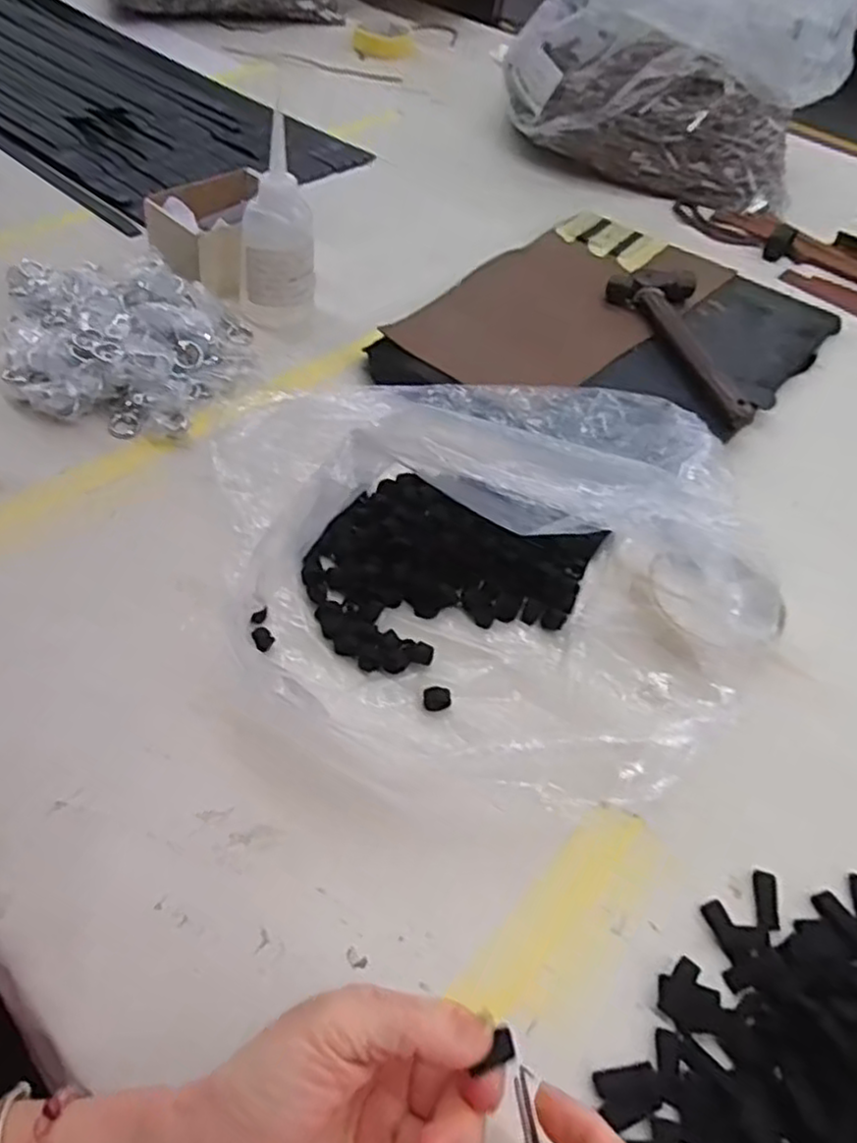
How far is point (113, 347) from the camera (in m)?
0.54
